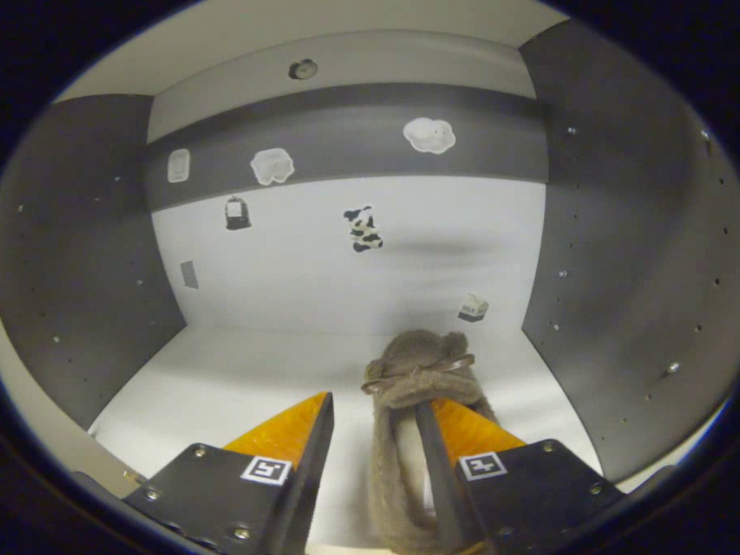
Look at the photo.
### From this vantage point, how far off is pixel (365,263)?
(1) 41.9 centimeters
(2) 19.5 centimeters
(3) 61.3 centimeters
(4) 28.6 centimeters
4

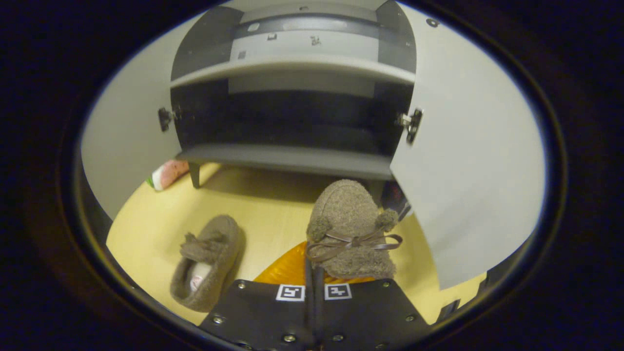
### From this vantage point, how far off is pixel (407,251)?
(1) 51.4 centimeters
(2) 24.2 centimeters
2

